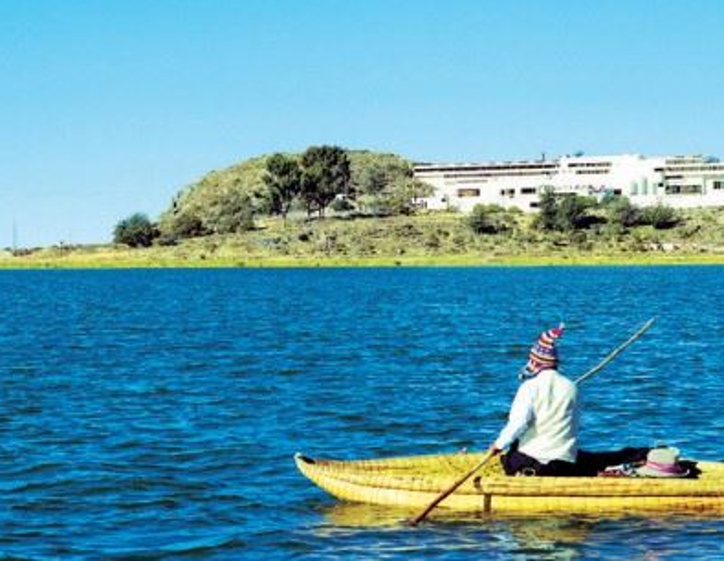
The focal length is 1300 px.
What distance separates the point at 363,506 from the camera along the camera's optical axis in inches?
799

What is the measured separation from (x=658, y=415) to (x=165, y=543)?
58.7 ft

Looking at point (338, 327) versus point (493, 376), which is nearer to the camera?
point (493, 376)

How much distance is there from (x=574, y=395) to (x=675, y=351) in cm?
3520

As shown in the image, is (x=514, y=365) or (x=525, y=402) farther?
(x=514, y=365)

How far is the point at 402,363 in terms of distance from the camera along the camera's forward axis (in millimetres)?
47526

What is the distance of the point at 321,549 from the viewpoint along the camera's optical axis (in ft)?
58.3

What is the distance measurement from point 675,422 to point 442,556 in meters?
15.6

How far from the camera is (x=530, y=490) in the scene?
1913cm

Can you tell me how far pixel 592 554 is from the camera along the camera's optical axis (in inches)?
673

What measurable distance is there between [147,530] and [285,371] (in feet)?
85.2

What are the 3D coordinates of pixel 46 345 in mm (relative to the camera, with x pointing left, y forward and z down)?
(14244, 58532, 2955)

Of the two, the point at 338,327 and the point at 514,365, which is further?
the point at 338,327

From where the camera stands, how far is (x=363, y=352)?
5254 cm

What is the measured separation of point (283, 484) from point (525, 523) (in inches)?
210

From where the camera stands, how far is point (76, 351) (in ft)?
181

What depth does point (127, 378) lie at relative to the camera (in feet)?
141

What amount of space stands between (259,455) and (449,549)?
9.40m

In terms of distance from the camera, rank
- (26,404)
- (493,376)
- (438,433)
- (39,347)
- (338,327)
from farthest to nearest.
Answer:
(338,327) → (39,347) → (493,376) → (26,404) → (438,433)

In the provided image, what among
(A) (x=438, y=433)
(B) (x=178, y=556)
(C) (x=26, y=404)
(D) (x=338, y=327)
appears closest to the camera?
(B) (x=178, y=556)

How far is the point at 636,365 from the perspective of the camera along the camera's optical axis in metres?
47.3

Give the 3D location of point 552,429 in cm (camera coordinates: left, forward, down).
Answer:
(-283, 1937, 222)

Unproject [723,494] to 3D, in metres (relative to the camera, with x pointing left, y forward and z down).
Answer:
(-5.41, 19.58, 3.21)
